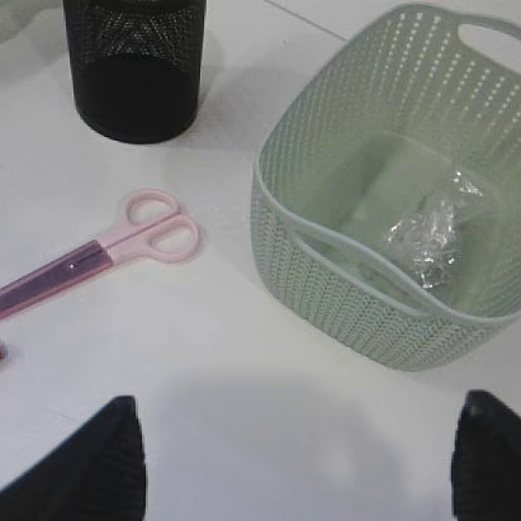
hand lateral shift for the basket @ [326, 287] (cm):
right by 1.8
jaw tip to the plastic sheet @ [435, 236] distance (cm):
25.1
TCP approach distance the basket @ [326, 287] (cm):
17.2
